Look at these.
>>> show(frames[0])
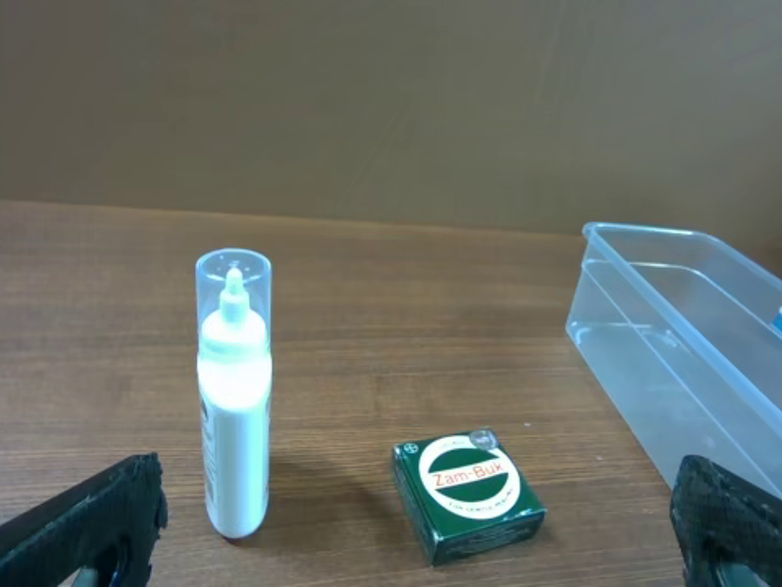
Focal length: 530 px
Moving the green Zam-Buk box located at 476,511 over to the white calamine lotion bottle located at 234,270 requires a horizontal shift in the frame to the left.
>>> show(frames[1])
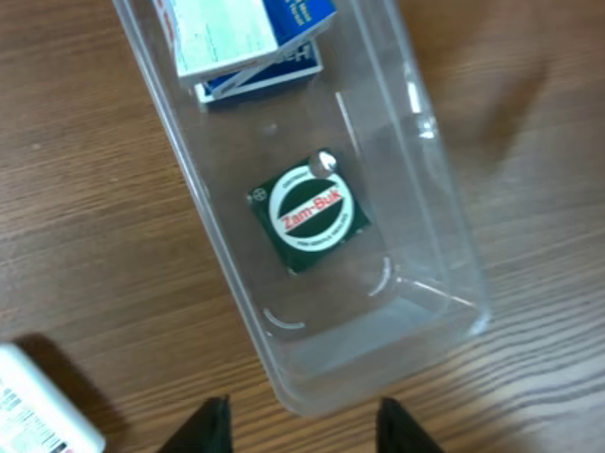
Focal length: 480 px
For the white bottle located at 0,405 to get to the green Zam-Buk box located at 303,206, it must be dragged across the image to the right.
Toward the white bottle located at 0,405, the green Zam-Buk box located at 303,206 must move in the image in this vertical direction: down.
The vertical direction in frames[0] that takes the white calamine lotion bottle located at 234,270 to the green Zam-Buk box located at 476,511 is down.
